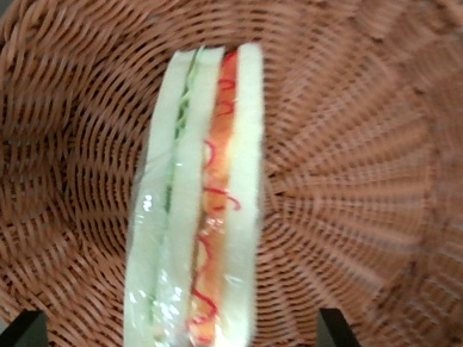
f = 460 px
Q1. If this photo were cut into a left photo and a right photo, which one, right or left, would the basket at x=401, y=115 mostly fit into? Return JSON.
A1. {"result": "right"}

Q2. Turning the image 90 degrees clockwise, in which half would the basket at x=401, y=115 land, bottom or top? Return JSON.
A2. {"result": "bottom"}

